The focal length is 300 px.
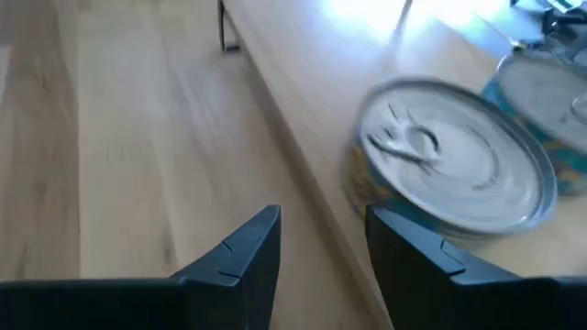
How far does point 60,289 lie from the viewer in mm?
35

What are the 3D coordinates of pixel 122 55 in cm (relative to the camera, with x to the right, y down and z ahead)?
(-14.9, -9.2, 24.8)

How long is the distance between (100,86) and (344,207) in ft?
0.675

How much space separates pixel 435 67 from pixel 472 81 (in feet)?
0.096

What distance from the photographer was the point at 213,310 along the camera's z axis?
45 millimetres

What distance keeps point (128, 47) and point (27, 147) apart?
11.9cm

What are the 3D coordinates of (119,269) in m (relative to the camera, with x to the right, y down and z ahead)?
(-0.091, 0.053, 0.149)

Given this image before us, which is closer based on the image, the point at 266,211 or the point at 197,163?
the point at 266,211

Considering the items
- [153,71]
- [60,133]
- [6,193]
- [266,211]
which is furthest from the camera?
[153,71]

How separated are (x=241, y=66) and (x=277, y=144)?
0.094m

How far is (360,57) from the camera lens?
0.220 meters

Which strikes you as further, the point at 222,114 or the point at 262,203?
the point at 222,114

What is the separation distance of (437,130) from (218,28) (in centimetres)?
24.4

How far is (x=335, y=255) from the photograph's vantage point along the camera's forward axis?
0.561 feet

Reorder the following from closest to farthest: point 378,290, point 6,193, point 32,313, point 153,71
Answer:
point 32,313 → point 378,290 → point 6,193 → point 153,71

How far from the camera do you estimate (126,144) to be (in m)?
0.195

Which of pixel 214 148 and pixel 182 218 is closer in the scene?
pixel 182 218

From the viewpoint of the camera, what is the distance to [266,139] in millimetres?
216

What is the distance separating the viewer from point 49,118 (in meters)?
0.198

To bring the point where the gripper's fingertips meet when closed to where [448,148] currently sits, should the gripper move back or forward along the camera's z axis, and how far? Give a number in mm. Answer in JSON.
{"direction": "forward", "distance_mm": 19}

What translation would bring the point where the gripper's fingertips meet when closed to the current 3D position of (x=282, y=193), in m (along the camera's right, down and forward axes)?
(-0.022, 0.000, 0.081)

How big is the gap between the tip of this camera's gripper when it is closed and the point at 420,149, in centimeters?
4.9

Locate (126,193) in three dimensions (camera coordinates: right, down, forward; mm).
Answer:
(-102, 17, 174)

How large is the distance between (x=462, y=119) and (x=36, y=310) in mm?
158

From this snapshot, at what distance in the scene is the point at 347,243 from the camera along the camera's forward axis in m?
0.132

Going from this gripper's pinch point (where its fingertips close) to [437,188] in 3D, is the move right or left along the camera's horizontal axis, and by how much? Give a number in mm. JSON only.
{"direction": "right", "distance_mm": 42}

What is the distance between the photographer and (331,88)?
0.192 m
